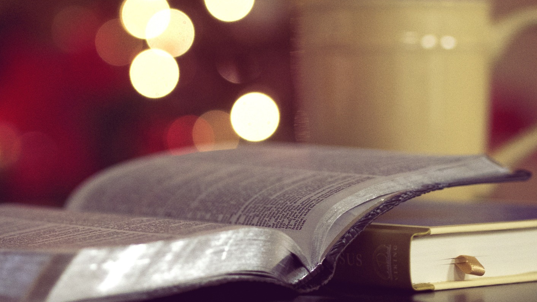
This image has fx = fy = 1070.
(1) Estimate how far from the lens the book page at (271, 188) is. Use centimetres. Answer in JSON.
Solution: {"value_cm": 41.0}
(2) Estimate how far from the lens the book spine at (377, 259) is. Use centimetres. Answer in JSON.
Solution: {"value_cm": 37.8}
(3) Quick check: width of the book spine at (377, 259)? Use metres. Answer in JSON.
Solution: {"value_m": 0.027}
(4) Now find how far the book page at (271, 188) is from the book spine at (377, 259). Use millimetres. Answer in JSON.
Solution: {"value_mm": 53}
